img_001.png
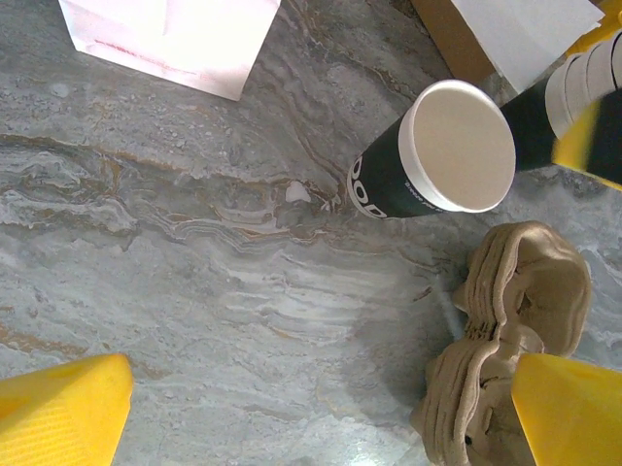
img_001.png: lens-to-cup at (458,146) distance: 9.8 in
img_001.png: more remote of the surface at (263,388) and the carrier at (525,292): the carrier at (525,292)
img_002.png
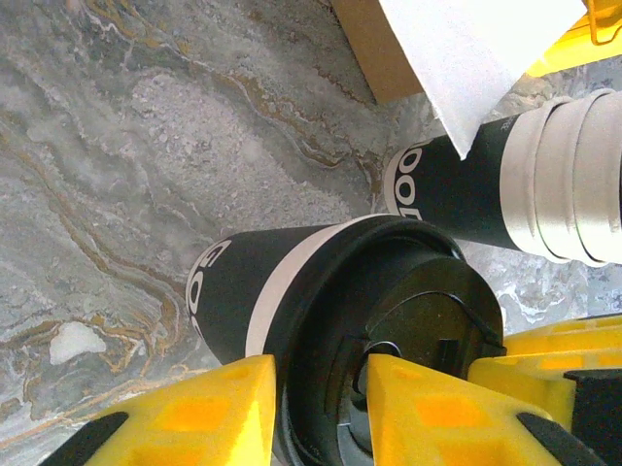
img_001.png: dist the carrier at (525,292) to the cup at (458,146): 7.4 in
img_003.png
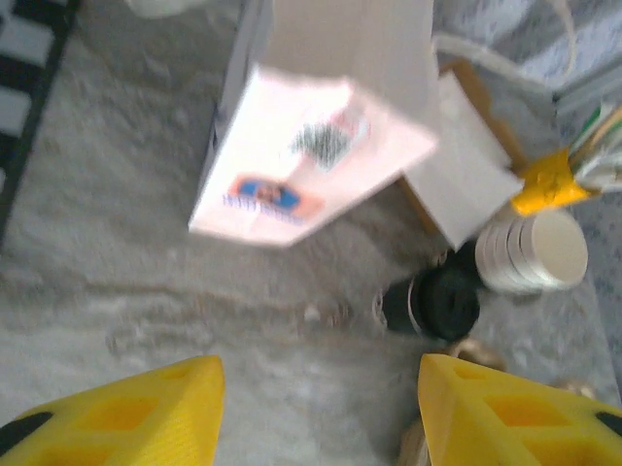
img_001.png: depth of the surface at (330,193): 12.8 in
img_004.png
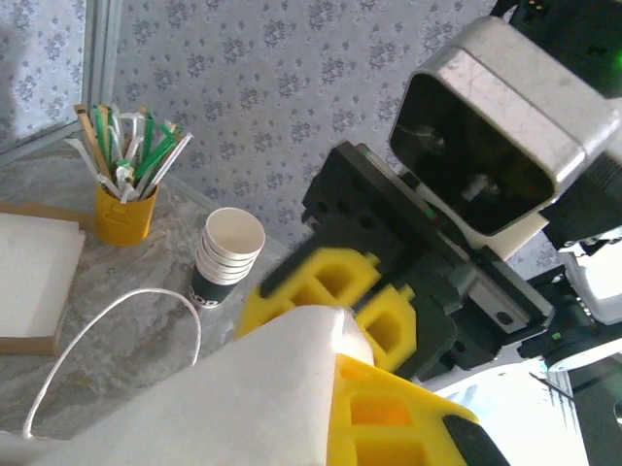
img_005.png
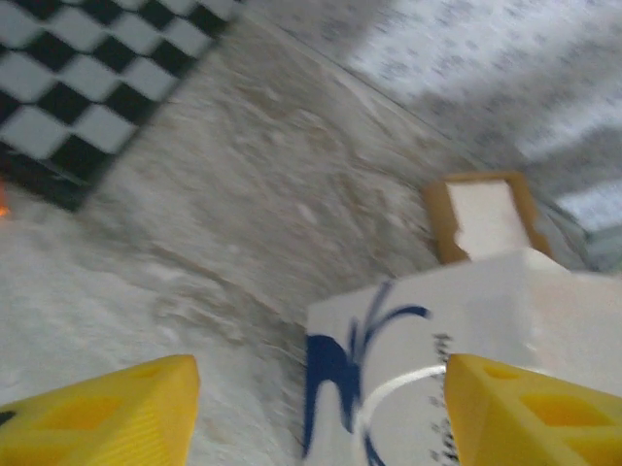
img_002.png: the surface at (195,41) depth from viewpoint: 7.6 in
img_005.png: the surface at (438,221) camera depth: 23.7 in
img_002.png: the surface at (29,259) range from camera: 6.2 in
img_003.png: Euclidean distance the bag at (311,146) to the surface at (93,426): 8.2 in
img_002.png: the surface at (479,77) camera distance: 8.3 in
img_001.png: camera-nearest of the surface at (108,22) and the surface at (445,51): the surface at (108,22)
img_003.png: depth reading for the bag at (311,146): 9.7 in
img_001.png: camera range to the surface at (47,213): 9.5 in
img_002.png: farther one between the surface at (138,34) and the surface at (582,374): the surface at (138,34)
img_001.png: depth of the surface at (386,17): 14.9 in
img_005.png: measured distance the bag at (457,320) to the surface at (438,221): 14.2 in
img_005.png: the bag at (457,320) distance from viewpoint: 10.4 in
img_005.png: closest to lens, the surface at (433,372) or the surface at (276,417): the surface at (433,372)
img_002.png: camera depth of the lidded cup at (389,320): 3.9 in
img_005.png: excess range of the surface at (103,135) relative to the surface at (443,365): 4.0 in
